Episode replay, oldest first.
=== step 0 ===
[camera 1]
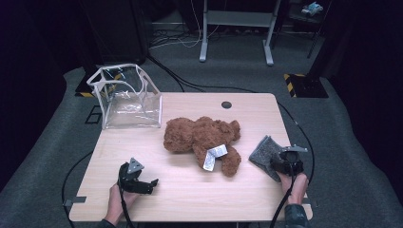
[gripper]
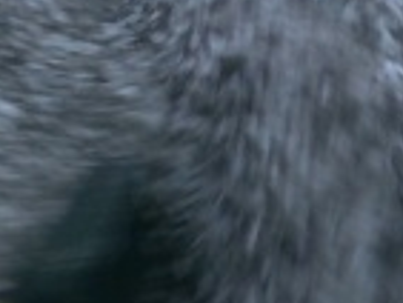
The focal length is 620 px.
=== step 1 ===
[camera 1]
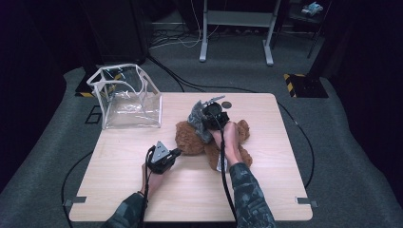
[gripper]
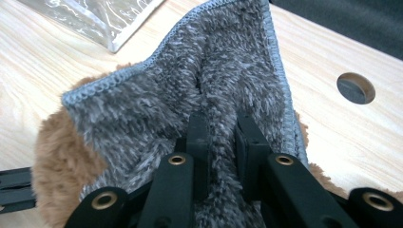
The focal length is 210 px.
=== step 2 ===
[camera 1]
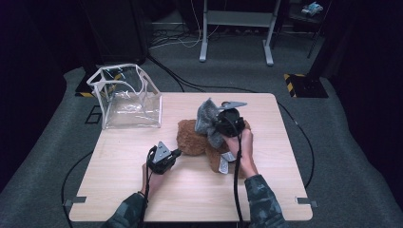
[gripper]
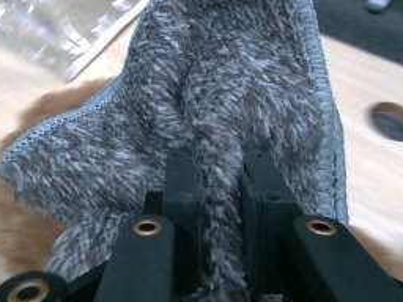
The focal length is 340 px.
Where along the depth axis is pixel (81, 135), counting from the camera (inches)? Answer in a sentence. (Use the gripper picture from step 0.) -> The scene depth at pixel (81, 135) is 4.1in.
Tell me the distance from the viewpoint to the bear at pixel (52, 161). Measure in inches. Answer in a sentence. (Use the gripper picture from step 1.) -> The depth of the bear at pixel (52, 161) is 3.8in.
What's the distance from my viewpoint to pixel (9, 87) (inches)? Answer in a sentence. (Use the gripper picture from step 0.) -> The camera sees pixel (9, 87) at a depth of 4.3in.
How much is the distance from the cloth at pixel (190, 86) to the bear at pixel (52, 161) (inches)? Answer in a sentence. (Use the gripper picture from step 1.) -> Between the cloth at pixel (190, 86) and the bear at pixel (52, 161), the distance is 3.1in.
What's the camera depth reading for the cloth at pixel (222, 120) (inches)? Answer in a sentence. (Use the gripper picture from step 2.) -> Measured from the camera, the cloth at pixel (222, 120) is 4.3in away.
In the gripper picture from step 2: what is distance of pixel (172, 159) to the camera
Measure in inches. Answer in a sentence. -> Seen from the camera, pixel (172, 159) lies at a depth of 3.8in.
